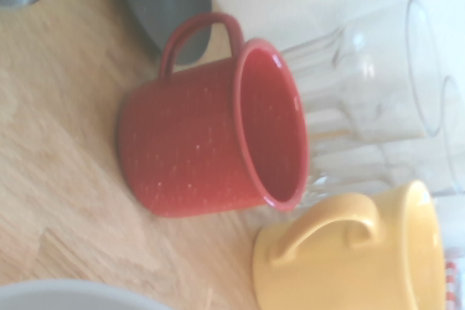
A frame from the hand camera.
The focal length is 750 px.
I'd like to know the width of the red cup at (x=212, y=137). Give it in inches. about 4.0 inches
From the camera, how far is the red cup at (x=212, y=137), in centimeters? about 35.9 centimeters
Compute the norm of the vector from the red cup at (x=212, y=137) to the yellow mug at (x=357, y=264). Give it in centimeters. about 15.6 centimeters
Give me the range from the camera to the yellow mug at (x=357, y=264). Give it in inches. about 18.4 inches
